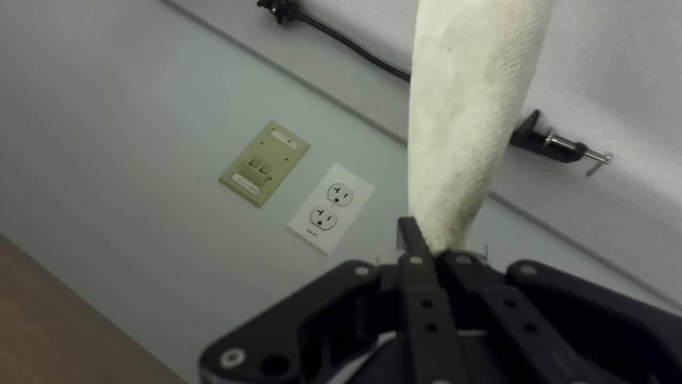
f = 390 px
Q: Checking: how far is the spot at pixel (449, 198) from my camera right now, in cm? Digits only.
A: 14.3
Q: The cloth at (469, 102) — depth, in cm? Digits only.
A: 14.1
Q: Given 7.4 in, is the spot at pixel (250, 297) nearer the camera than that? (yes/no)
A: No.
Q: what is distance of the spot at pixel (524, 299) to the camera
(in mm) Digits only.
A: 99
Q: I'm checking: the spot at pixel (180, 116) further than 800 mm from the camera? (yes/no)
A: No.
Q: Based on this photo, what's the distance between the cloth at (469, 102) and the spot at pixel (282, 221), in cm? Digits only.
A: 37.8
